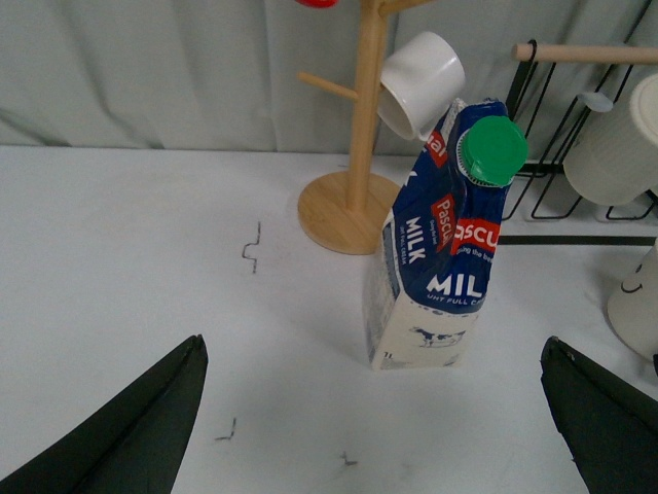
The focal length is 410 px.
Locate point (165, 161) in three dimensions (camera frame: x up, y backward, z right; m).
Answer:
(0.115, -0.510, -0.204)

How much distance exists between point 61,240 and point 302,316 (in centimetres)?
26.6

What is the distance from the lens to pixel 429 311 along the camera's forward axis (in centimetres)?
23.8

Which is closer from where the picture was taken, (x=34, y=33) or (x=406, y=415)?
(x=406, y=415)

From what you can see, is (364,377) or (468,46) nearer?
(364,377)

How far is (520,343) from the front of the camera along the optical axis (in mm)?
350

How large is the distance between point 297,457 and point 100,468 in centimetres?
24.7

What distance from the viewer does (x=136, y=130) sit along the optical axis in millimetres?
491

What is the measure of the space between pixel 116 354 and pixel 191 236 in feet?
0.460

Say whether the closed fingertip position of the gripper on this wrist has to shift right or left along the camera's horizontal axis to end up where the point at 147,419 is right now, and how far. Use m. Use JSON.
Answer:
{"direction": "left", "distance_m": 0.042}

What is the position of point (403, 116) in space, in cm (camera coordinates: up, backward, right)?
(12.2, -36.6, 6.7)

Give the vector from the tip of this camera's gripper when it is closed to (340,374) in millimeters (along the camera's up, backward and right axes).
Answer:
(-74, -225, 1)

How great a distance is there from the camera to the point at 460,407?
0.311 meters

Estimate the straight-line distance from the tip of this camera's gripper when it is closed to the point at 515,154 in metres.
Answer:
0.129

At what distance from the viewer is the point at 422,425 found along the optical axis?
30.1 cm

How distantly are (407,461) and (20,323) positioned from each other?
33.7cm

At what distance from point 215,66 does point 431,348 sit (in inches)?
13.44

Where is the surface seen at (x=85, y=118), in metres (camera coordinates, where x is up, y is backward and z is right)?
(0.155, -0.470, -0.281)

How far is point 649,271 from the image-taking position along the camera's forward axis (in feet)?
1.040

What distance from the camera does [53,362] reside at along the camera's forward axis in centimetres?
32.5

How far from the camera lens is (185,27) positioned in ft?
1.247

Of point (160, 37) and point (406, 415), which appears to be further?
point (160, 37)

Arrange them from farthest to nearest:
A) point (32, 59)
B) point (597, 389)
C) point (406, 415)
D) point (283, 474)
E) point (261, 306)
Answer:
1. point (32, 59)
2. point (261, 306)
3. point (406, 415)
4. point (283, 474)
5. point (597, 389)

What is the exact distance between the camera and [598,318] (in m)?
0.370

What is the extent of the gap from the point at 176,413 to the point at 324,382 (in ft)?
0.816

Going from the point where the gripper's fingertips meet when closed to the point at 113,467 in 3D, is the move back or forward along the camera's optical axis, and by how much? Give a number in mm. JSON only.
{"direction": "back", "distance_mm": 37}

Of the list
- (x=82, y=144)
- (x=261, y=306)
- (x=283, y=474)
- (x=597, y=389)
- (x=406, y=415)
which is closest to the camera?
(x=597, y=389)
